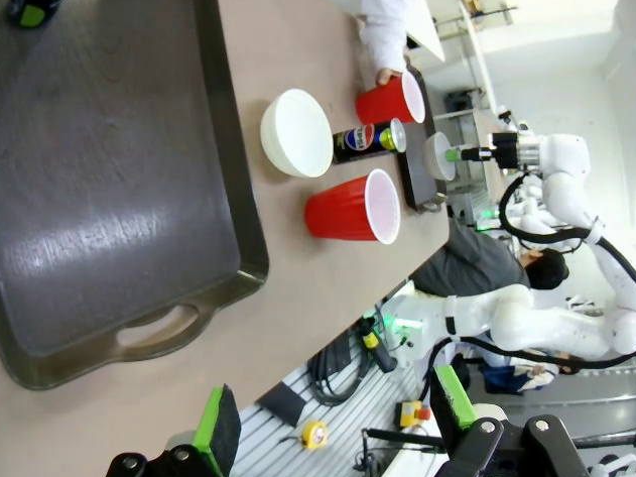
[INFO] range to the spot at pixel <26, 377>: 20.0 cm
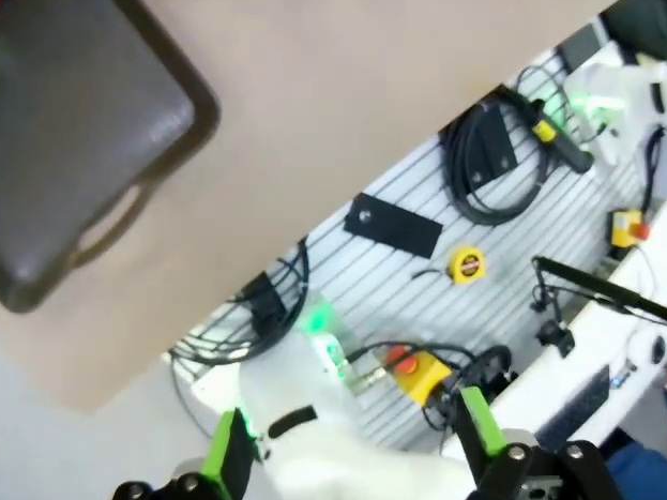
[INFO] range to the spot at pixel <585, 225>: 71.1 cm
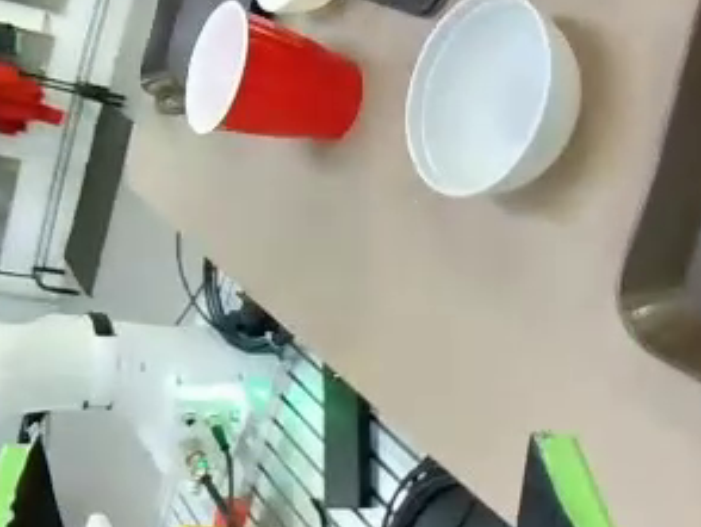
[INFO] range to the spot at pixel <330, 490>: 82.1 cm
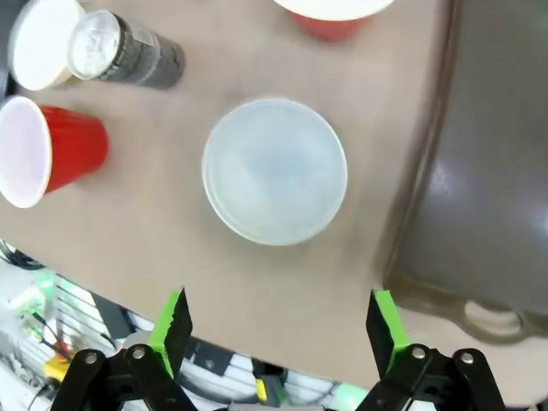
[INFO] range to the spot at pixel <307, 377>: 50.7 cm
